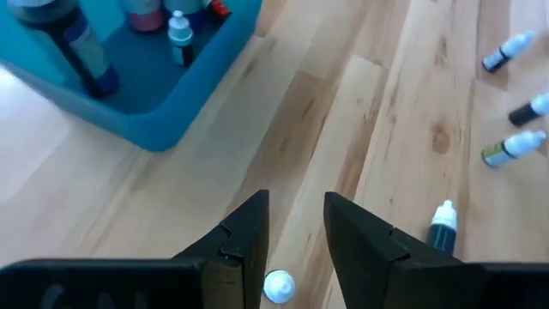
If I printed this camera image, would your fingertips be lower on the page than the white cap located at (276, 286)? No.
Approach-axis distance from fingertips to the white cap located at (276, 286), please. 2.0 inches ahead.
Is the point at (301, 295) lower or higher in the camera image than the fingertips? The point at (301, 295) is lower in the camera image.
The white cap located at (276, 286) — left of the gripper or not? yes
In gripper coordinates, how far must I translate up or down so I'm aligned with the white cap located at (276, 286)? It's 3.6 inches down.
